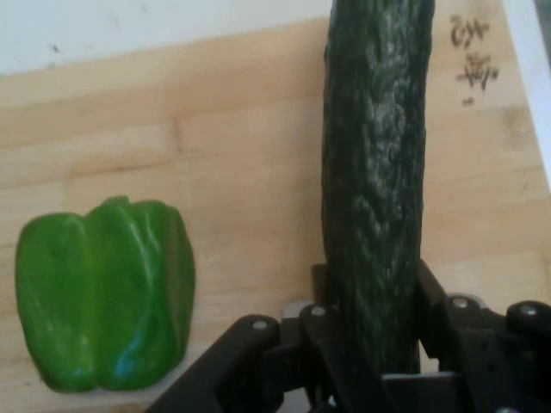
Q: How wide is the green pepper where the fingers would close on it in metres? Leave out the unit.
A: 0.075
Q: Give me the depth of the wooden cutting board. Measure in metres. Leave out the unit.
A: 0.277
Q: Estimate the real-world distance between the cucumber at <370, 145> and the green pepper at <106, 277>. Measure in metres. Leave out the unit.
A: 0.118
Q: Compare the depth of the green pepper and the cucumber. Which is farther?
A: green pepper
